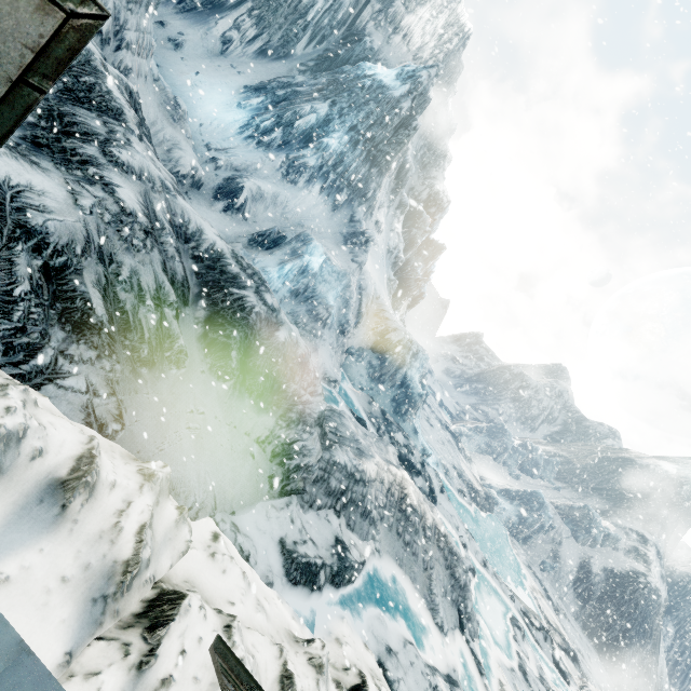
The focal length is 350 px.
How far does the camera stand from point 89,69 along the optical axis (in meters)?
9.91

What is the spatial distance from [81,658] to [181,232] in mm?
9699

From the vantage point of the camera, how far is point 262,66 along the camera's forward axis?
2669 cm

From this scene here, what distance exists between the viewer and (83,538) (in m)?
4.88

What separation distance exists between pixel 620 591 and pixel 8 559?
60.4 metres

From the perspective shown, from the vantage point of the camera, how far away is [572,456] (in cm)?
6438

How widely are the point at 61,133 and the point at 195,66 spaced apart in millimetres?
21081

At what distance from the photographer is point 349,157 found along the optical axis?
26266 millimetres

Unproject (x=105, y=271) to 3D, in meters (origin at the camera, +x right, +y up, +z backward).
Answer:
(-5.15, 1.58, -7.40)

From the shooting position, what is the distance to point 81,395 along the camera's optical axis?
624 centimetres

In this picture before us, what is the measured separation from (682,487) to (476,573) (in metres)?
61.6

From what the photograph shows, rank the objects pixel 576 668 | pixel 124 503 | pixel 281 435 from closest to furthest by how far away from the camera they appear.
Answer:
1. pixel 124 503
2. pixel 281 435
3. pixel 576 668

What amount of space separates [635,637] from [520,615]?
3139 cm

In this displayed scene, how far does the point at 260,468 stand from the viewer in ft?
32.1

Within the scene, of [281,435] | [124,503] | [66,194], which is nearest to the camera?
[124,503]

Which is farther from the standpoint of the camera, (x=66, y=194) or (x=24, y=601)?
(x=66, y=194)

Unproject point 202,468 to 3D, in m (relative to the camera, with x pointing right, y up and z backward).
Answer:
(-3.34, -2.86, -8.05)

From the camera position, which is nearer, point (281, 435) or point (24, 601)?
point (24, 601)

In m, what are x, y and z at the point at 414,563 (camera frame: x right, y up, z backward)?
(2.87, -9.12, -14.48)

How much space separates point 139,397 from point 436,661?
13.2 metres

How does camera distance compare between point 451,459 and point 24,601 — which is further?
point 451,459

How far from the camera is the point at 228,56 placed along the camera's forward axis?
84.1ft

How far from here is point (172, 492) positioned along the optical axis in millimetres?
7129
